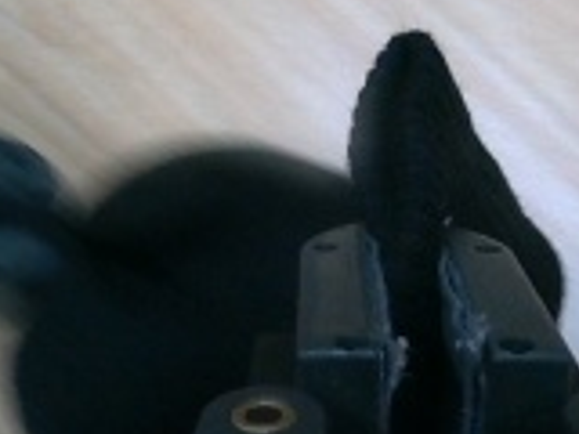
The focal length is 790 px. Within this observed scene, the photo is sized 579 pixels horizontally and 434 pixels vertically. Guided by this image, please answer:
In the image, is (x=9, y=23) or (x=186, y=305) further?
(x=9, y=23)

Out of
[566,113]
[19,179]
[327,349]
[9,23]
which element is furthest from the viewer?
[9,23]

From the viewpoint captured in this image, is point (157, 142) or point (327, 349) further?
point (157, 142)

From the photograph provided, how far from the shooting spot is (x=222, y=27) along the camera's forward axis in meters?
0.227

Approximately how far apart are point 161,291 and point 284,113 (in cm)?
9.1

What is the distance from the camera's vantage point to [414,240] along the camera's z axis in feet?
0.298

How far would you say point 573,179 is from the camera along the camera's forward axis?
0.612ft

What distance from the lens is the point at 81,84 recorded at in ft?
0.735

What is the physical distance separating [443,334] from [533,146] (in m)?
0.119

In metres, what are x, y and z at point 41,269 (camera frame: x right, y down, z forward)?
(-0.036, 0.008, 0.117)

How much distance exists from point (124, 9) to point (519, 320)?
0.618 ft

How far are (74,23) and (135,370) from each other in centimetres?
14.3

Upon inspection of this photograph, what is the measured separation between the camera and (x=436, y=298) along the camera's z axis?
0.090 m

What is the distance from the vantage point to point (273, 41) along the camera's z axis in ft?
0.727

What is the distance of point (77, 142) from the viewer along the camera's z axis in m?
0.214

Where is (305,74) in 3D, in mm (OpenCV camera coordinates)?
(5, -38, 214)

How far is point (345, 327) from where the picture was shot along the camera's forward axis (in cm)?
7.6

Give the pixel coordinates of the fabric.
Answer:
[421,142]
